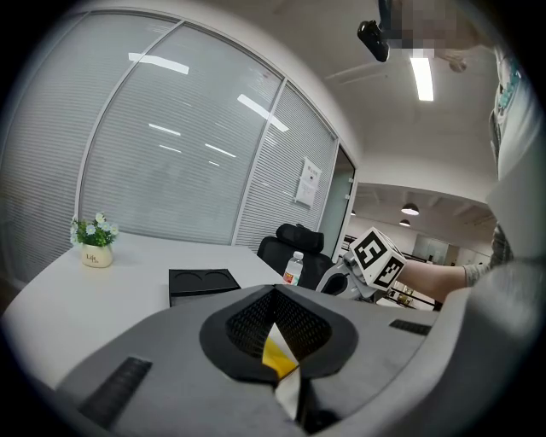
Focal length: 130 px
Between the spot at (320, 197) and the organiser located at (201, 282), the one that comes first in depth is the organiser located at (201, 282).
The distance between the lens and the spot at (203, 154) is 0.73 meters.
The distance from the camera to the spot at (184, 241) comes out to 0.77 meters.
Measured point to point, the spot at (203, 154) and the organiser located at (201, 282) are 0.77 meters apart.
